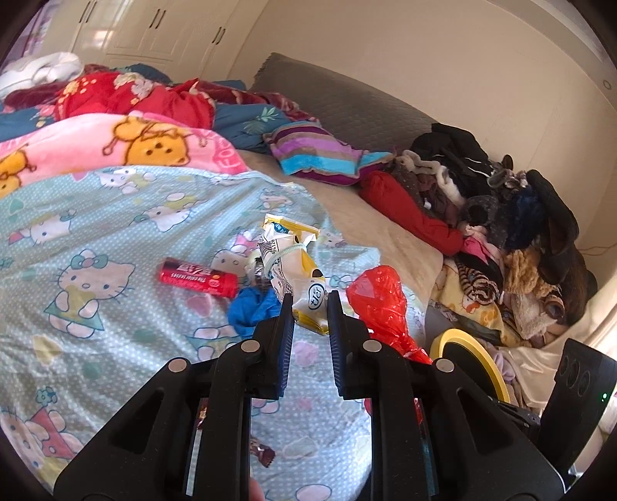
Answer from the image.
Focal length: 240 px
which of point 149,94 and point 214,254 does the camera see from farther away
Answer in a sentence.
Of point 149,94 and point 214,254, the more remote from the camera is point 149,94.

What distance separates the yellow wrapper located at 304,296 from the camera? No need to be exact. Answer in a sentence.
Relative to the camera, the yellow wrapper located at 304,296 sits at a depth of 115 mm.

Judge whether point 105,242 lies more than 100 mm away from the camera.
yes

